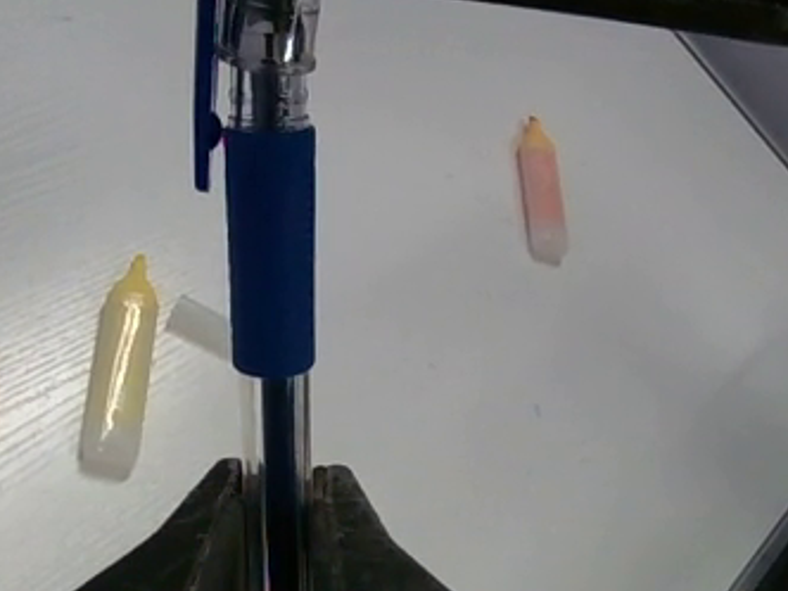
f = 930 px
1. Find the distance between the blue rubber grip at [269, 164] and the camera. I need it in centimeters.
9.8 cm
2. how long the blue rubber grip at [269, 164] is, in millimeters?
28 mm
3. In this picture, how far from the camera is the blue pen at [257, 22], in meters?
0.091 m
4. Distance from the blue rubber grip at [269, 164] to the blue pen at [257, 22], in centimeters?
1.4 cm
